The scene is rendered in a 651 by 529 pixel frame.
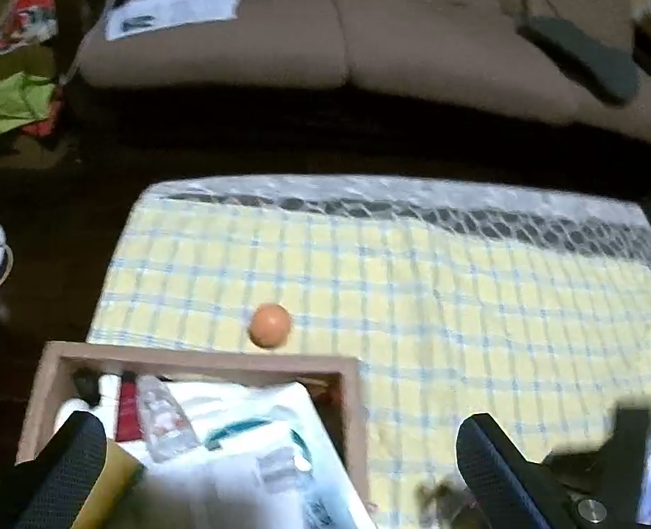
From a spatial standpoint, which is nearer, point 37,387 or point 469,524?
point 37,387

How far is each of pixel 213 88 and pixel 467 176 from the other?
26.36 inches

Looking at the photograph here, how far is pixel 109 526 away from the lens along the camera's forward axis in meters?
0.195

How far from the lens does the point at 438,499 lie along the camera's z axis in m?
0.321

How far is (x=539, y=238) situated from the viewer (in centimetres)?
53.7

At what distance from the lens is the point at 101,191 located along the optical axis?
3.398ft

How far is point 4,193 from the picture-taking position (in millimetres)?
1003

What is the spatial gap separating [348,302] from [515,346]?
0.183 m

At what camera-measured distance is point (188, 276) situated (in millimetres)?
428

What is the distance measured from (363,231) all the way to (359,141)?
62.1 centimetres

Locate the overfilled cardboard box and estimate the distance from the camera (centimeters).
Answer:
[355,406], 28.0 centimeters

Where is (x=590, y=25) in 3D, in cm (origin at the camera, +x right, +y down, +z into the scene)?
(97.8, -87.1, 120.3)

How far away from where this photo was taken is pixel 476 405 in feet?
1.248

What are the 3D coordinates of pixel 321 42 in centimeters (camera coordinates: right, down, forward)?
(0.1, -48.8, 87.7)

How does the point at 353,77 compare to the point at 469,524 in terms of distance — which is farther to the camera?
the point at 353,77

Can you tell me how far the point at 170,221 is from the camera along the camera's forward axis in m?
0.471

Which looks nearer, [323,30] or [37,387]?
[37,387]

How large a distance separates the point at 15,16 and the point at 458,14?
1.246m
